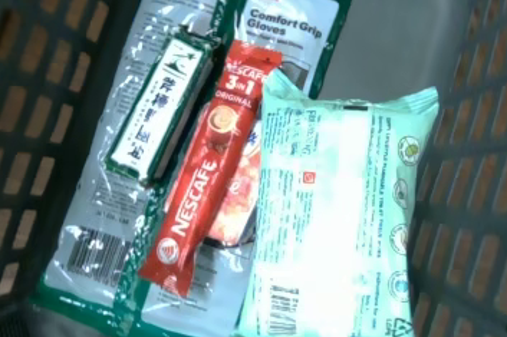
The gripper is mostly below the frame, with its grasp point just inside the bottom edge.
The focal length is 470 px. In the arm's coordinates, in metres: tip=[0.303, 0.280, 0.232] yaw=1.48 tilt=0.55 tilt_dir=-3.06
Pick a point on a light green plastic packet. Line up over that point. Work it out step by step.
Light green plastic packet: pixel (325, 309)
Where the gripper would land: (293, 262)
Offset right in the picture ≈ 0.014 m
Offset up in the picture ≈ -0.019 m
Picture right, in the arm's axes = (cos(yaw), sin(yaw)) = (cos(1.48), sin(1.48)) = (0.091, 0.996)
Picture up, in the arm's axes = (-sin(yaw), cos(yaw)) = (-0.996, 0.091)
Move = offset right * picture right + offset up * picture up = 0.014 * (0.091, 0.996) + (-0.019) * (-0.996, 0.091) = (0.020, 0.012) m
Goal = tip + move = (0.303, 0.280) + (0.020, 0.012) = (0.323, 0.292) m
Distance to move = sqrt(0.020^2 + 0.012^2) = 0.023 m
Already lined up (within 0.02 m)? 0.023 >= 0.02, so no
